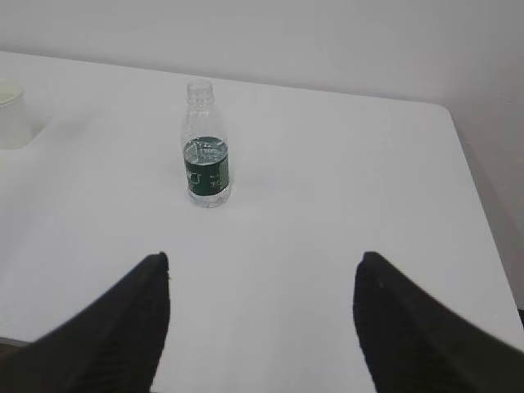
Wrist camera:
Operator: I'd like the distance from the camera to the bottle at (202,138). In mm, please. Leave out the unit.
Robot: 492
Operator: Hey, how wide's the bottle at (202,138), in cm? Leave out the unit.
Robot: 5.7
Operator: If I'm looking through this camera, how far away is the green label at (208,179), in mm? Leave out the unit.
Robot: 520
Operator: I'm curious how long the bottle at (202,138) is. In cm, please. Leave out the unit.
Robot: 17.0
